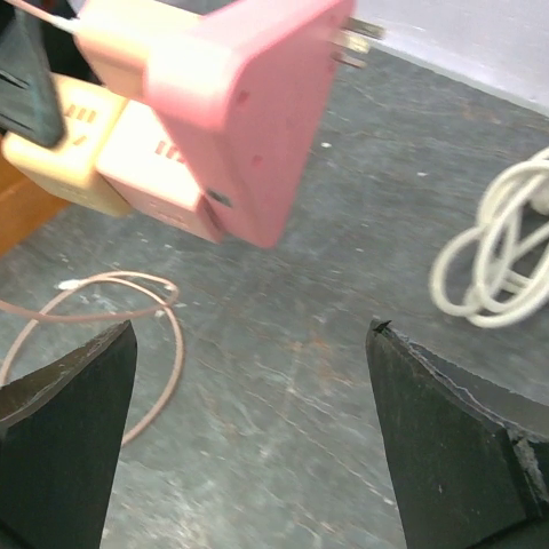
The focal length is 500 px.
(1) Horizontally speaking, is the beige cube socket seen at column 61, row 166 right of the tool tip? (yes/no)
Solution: no
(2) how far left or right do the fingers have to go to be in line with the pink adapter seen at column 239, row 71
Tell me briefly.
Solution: Estimate: 3 millimetres to the left.
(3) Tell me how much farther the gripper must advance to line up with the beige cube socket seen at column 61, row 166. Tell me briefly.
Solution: It's 122 millimetres.
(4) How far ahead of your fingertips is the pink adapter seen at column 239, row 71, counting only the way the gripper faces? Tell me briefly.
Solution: Around 62 millimetres forward.
